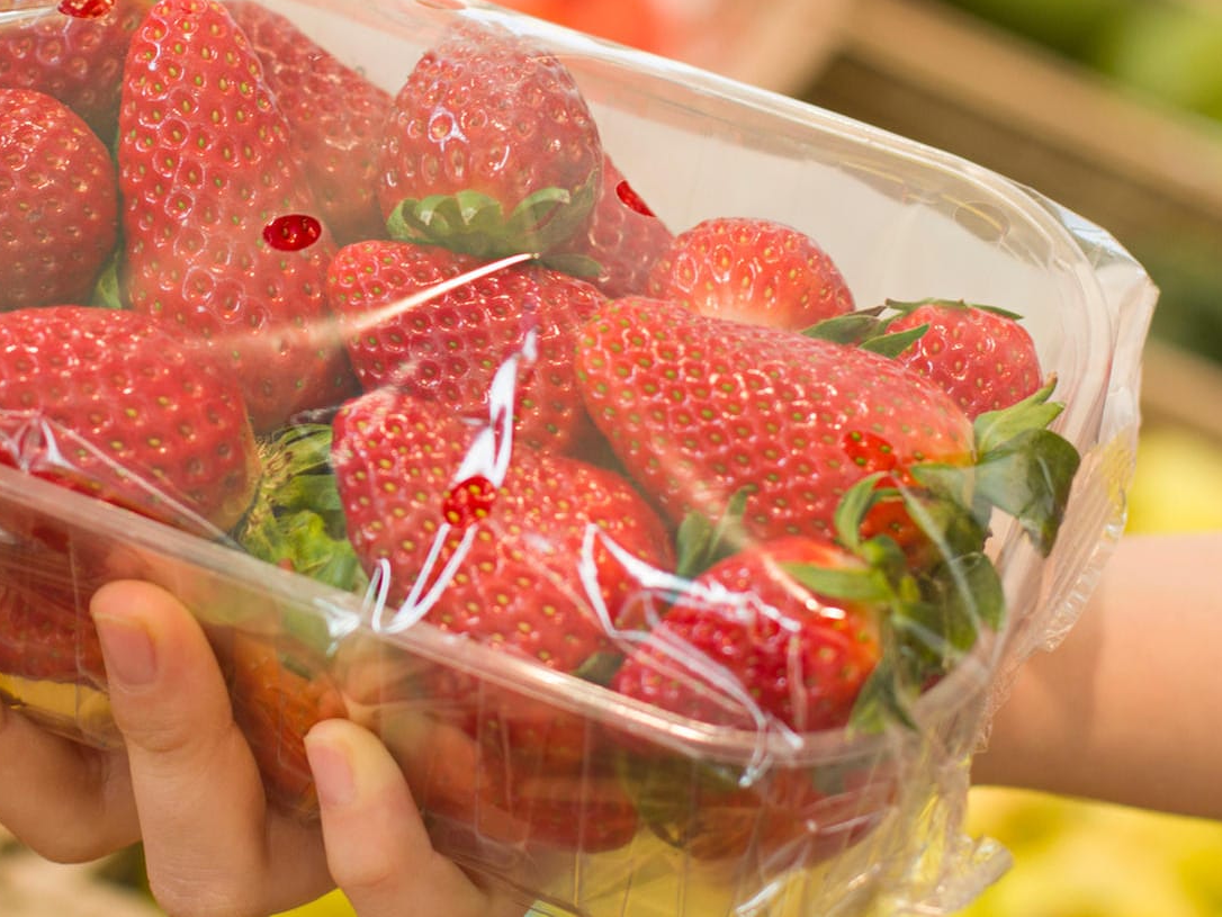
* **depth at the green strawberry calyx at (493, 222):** 31.5 cm
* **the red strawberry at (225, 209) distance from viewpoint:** 31.2 cm
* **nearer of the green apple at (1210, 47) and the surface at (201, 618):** the surface at (201, 618)
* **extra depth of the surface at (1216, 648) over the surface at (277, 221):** 7.7 cm
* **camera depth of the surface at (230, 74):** 32.0 cm
